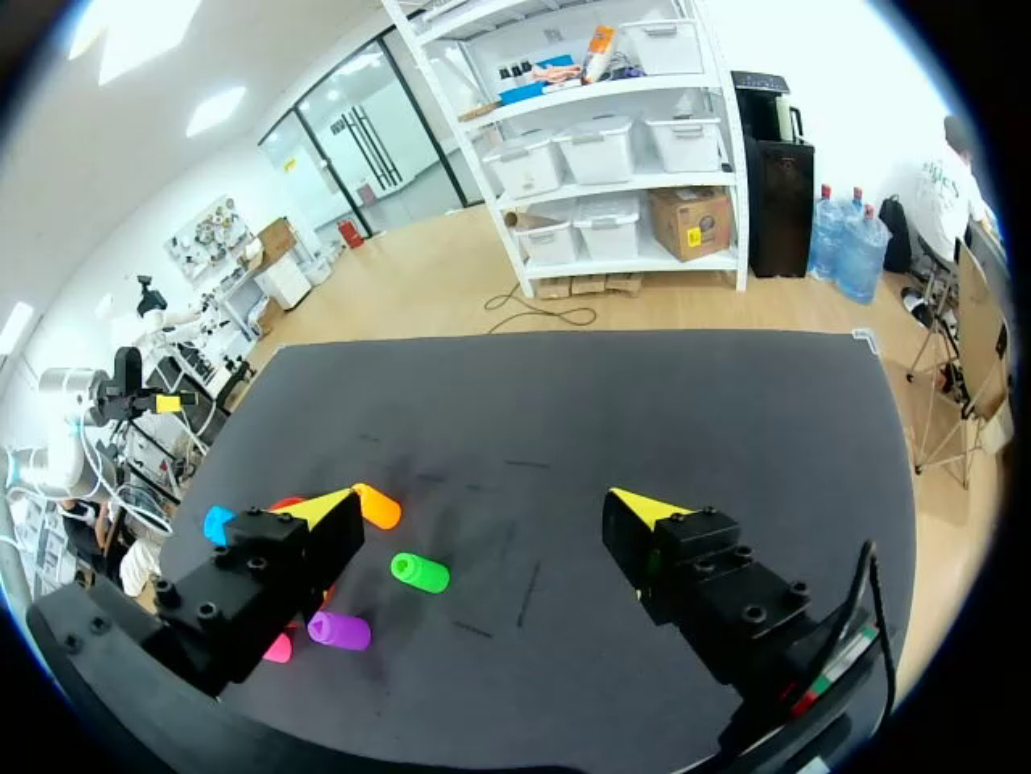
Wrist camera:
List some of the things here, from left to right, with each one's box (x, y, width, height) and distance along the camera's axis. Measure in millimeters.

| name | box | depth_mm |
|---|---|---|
| cardboard box | [258, 218, 38, 46] | 3390 |
| purple plastic cup | [308, 611, 64, 40] | 202 |
| green plastic cup | [391, 553, 58, 40] | 239 |
| white storage bin | [483, 129, 79, 69] | 1163 |
| white metal shelf | [496, 158, 240, 52] | 1040 |
| white storage bin | [514, 202, 64, 64] | 1461 |
| white metal shelf | [525, 234, 213, 45] | 1334 |
| cardboard box | [535, 277, 35, 23] | 1646 |
| white storage bin | [554, 116, 81, 68] | 1010 |
| cardboard box | [570, 274, 36, 21] | 1542 |
| white storage bin | [573, 194, 67, 66] | 1297 |
| cardboard box | [606, 273, 37, 24] | 1420 |
| white storage bin | [646, 118, 76, 55] | 878 |
| cardboard box | [649, 187, 84, 74] | 1116 |

